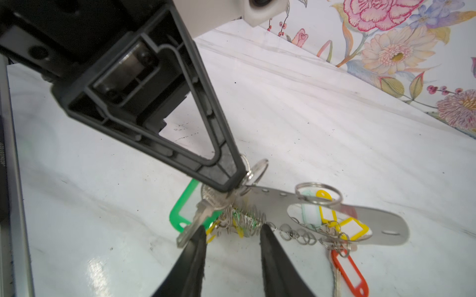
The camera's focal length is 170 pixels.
Is the key at (215, 200) closer to the camera than the red-orange tag at (356, 282)? Answer closer if so, farther if not. -> closer
Down or up in the picture: which way must the red-orange tag at (356, 282) go to end up at the key at (215, 200)? -> up
To place the key at (215, 200) at the red-orange tag at (356, 282), which direction across the image would it travel, left or right? -> right
